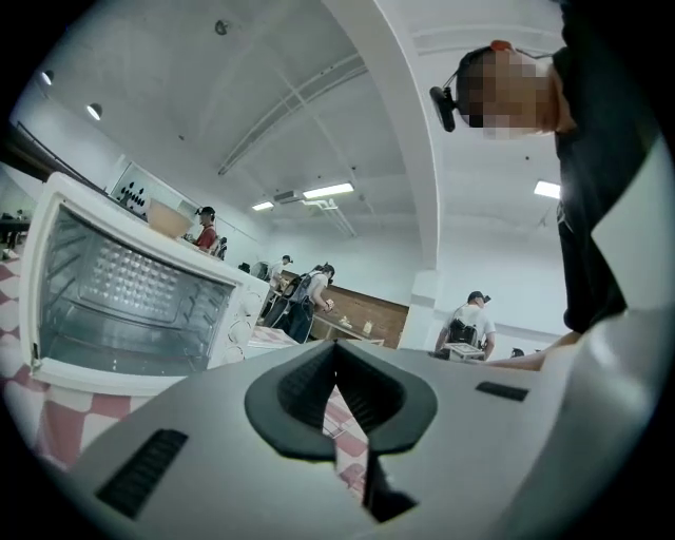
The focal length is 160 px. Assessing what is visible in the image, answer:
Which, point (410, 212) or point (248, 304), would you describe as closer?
point (248, 304)

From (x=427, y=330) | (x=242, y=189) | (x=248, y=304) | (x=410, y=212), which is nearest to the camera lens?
(x=248, y=304)

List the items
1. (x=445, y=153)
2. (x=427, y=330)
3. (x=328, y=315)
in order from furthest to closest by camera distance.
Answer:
1. (x=328, y=315)
2. (x=427, y=330)
3. (x=445, y=153)

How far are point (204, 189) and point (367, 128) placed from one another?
17.012ft

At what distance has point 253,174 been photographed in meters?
3.924

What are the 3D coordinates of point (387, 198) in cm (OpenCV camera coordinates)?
(108.5, -138.1, 306.9)

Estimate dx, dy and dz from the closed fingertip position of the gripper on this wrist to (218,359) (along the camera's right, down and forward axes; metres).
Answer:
(-0.252, 0.144, 0.152)

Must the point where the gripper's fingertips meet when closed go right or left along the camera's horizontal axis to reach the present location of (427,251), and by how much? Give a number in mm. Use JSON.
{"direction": "right", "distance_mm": 1334}

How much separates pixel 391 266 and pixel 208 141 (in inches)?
223.78

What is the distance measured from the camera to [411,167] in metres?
1.048

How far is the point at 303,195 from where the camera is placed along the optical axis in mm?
3276

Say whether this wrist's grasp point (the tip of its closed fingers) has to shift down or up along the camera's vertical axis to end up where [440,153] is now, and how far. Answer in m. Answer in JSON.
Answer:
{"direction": "up", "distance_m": 1.656}

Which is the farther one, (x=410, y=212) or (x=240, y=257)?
(x=240, y=257)

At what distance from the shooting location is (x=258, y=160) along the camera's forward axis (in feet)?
10.946

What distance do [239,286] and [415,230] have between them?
3.599 meters

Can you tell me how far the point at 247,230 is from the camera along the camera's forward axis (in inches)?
209.19

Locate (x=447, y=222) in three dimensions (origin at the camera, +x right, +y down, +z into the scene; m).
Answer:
(2.255, -0.871, 2.751)

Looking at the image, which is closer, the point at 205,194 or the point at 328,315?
the point at 328,315

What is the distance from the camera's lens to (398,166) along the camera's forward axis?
2309 millimetres

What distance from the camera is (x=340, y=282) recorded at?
371.9cm

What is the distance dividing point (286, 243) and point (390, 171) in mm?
4042

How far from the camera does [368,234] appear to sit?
12.492ft

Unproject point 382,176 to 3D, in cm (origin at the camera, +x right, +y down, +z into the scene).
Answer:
(86.5, -163.0, 264.0)

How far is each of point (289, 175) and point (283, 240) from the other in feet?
8.123

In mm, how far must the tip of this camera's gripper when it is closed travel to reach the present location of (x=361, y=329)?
2951

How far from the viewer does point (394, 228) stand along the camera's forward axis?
3498 mm

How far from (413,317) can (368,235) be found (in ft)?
7.028
